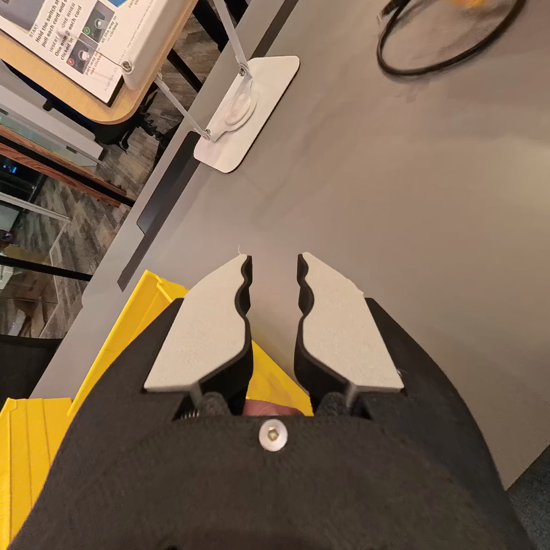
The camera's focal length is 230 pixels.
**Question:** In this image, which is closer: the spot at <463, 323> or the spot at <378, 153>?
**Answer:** The spot at <463, 323>, it seems.

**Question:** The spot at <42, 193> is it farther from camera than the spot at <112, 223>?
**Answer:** Yes

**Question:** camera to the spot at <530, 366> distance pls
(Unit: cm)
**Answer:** I'd estimate 16.3cm.

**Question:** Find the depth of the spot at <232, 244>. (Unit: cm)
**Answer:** It's about 36.2cm away.

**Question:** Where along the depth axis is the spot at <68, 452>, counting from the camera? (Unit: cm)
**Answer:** Around 5.0cm.

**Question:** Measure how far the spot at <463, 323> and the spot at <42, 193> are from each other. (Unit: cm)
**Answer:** 710.0cm

